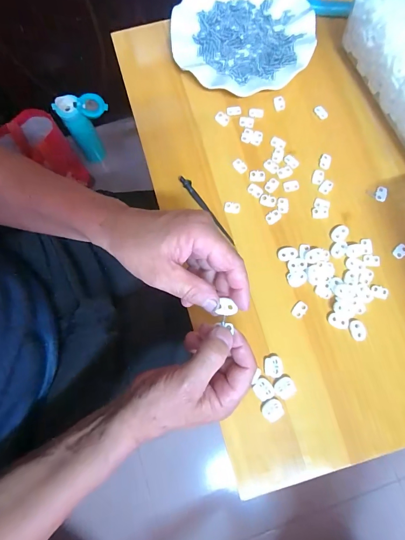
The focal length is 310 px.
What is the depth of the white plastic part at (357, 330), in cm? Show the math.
Edge pixels: (357, 320), (357, 341)
Physical size ≈ 2.4 cm
Apparent size = 341 - 320 = 21 px
Depth = focal length * physical size / apparent size = 310 * 2.4 / 21 = 35.4 cm
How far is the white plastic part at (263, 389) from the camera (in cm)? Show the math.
Edge pixels: (259, 377), (270, 398)
Physical size ≈ 2.5 cm
Apparent size = sqrt((270 - 259)^2 + (398 - 377)^2) = 24 px
Depth = focal length * physical size / apparent size = 310 * 2.5 / 24 = 32.3 cm
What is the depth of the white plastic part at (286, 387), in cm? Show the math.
Edge pixels: (279, 378), (289, 398)
Physical size ≈ 2.5 cm
Apparent size = sqrt((289 - 279)^2 + (398 - 378)^2) = 22 px
Depth = focal length * physical size / apparent size = 310 * 2.5 / 22 = 35.2 cm
